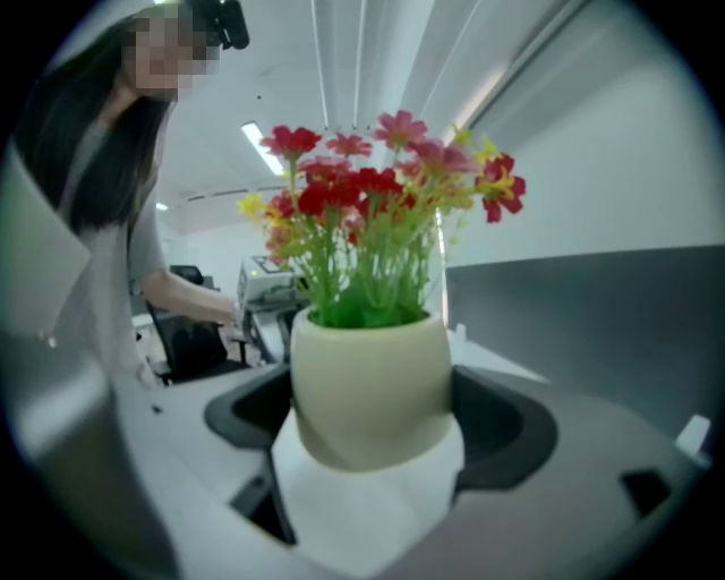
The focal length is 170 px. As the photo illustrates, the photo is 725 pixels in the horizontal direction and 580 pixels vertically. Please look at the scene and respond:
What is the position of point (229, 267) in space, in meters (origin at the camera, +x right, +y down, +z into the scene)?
(-3.278, -0.467, 3.509)

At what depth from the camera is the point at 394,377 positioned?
0.07m

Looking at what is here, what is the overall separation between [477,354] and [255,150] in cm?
385.3

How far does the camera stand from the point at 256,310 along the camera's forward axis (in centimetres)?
16.1

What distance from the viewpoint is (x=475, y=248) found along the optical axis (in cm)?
79.0

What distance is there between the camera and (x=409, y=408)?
7.2 cm

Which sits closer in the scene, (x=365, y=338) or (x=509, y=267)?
(x=365, y=338)

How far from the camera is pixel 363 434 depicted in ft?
0.23

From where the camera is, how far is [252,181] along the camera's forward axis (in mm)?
3163

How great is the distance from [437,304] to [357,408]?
4.085 feet

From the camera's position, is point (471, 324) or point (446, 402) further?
point (471, 324)

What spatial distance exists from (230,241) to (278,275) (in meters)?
4.72

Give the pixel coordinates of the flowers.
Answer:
[381,192]

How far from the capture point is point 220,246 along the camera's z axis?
3474 millimetres

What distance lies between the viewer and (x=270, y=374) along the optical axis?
82mm

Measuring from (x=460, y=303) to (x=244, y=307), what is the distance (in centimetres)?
58.3

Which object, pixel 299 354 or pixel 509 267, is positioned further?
pixel 509 267

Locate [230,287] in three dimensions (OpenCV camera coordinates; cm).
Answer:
(-322.6, 0.1, 350.5)
